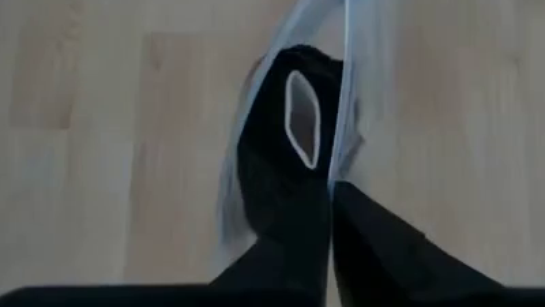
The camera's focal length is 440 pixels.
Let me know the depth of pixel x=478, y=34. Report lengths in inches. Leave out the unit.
11.5
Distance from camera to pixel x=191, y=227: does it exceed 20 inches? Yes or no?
No
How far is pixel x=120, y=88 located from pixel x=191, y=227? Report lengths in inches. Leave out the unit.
4.1
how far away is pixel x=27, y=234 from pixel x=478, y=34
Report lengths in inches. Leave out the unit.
12.6
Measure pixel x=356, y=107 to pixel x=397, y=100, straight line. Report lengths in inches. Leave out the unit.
1.1
